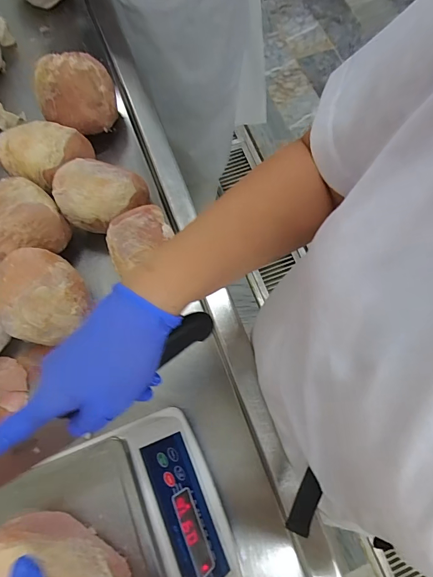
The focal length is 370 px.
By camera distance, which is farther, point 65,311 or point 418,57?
point 65,311

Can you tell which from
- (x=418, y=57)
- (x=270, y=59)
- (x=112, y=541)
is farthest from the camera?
(x=270, y=59)

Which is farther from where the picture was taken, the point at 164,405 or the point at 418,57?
the point at 164,405

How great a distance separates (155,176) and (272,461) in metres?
0.461

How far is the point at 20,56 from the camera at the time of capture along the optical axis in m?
0.736

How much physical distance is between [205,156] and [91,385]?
0.983m

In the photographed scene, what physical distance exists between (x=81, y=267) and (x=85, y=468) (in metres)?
0.328

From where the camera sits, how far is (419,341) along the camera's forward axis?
0.195 m

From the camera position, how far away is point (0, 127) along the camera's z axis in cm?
66.7

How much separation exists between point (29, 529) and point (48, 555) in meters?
0.029

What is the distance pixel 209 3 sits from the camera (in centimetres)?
72.1

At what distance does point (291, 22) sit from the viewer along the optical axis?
1893 mm

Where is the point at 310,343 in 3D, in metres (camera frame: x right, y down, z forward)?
(0.074, 0.045, 0.292)

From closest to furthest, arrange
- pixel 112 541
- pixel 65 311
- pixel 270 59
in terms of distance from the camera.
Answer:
1. pixel 112 541
2. pixel 65 311
3. pixel 270 59

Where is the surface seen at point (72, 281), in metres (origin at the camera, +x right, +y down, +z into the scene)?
(-0.199, -0.008, 0.506)

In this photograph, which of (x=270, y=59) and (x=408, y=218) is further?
(x=270, y=59)

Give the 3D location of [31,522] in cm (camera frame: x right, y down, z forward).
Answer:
(-15.3, 19.4, 29.2)

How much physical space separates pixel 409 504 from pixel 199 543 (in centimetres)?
28.4

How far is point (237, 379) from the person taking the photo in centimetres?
48.7

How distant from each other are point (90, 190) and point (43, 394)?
34.8 centimetres

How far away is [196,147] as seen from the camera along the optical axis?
107.3cm

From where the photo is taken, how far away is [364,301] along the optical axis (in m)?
0.231

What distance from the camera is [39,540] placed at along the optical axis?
0.893 ft
